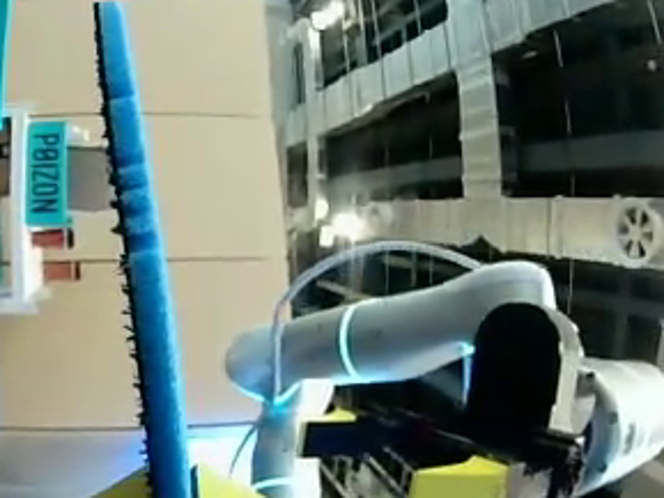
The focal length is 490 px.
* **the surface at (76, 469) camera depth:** 1.93 m
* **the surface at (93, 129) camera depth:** 2.17 m
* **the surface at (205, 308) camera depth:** 2.28 m
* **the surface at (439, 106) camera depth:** 5.95 m
